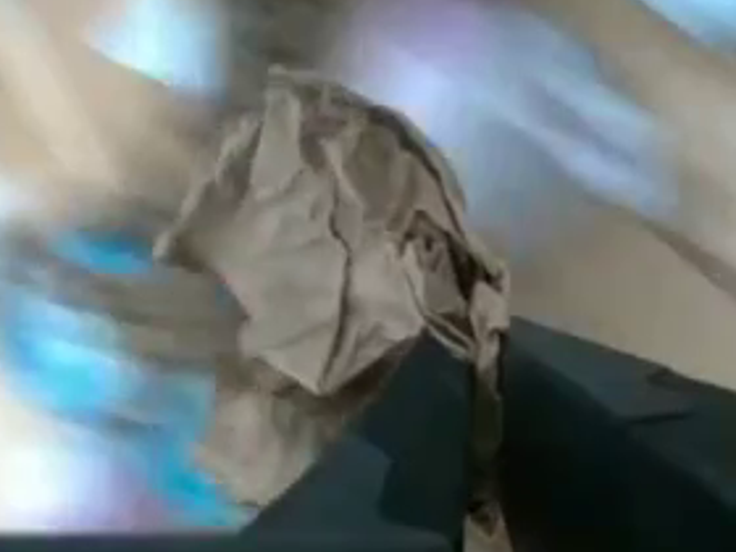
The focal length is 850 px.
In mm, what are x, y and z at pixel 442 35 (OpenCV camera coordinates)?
(18, -58, 202)

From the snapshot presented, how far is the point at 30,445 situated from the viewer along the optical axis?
0.300 metres

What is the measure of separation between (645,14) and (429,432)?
0.494 feet

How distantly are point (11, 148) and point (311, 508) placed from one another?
12.76 inches

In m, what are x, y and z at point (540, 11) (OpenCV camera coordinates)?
(0.043, -0.065, 0.205)

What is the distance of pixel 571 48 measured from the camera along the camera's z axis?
0.651 feet

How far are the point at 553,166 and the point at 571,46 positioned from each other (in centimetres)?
3.0

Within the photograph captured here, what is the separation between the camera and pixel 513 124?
0.656ft

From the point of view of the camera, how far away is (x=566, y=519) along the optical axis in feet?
0.246

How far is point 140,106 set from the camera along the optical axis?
11.62 inches

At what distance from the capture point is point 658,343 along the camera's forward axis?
0.177 metres

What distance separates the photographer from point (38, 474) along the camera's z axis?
29.5 centimetres

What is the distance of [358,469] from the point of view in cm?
6.3

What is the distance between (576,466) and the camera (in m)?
0.072

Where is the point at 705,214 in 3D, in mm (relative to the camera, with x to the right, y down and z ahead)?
(70, -13, 175)

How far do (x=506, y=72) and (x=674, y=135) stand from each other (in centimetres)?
4.3
